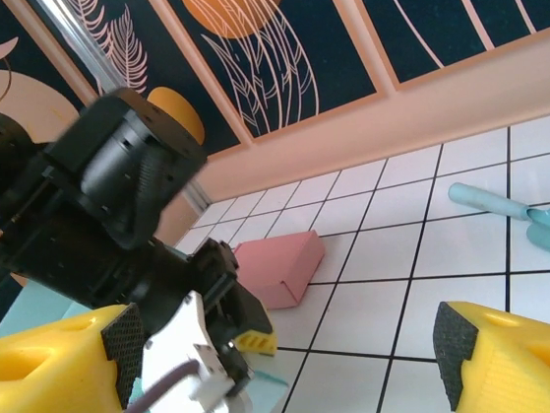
To be in line with the closed pink box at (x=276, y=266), the fingertips should slide 0.5 centimetres to the left.
The forward distance from the fingertips along the approach axis to the closed pink box is 35.3 centimetres.
Compared with the jaws, the teal rake is off to the right.
Along the tool axis, the teal rake sits beyond the tool tip by 28.2 centimetres.
